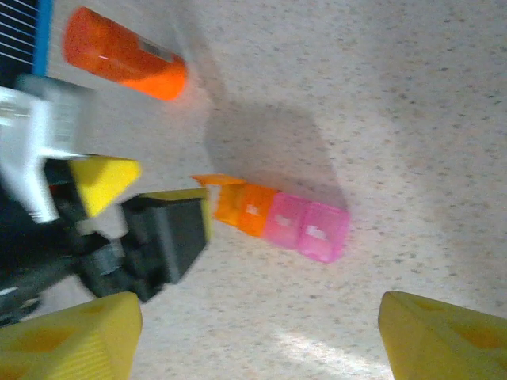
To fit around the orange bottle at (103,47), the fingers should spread 4.8 cm.
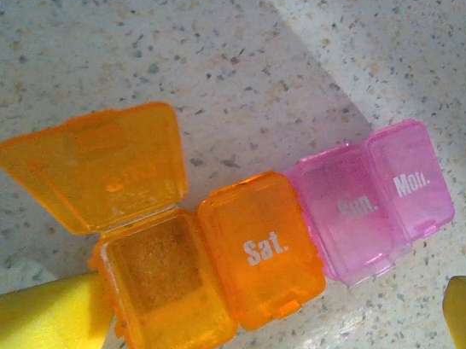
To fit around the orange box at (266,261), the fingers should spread 2.8 cm.
